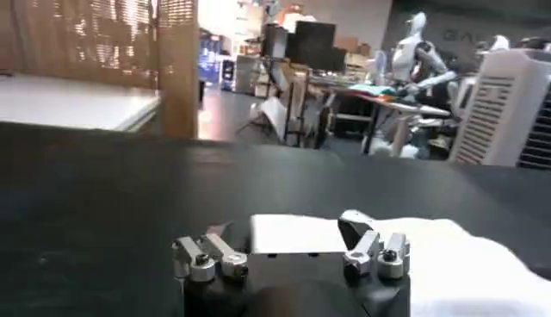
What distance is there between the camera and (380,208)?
0.429 metres

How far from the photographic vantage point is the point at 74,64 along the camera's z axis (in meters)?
1.144

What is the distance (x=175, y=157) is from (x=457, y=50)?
719.0 centimetres

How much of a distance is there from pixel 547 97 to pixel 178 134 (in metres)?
1.481

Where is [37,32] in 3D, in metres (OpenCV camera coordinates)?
(-0.928, -0.496, 1.112)

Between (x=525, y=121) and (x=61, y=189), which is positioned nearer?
(x=61, y=189)

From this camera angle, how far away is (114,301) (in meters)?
0.222

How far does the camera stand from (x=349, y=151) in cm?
350.4

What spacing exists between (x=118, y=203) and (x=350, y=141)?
12.358 feet

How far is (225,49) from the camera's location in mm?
6205

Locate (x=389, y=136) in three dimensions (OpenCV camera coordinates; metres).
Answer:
(1.308, -0.248, 3.192)

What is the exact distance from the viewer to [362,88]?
83.15 inches

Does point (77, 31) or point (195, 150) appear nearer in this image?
point (195, 150)

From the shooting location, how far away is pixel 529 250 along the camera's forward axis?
1.209 feet

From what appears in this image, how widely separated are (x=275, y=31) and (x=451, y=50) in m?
4.867

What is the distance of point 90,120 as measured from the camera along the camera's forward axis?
2.165 feet

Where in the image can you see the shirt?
[430,257]

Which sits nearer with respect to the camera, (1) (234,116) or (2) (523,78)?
(2) (523,78)
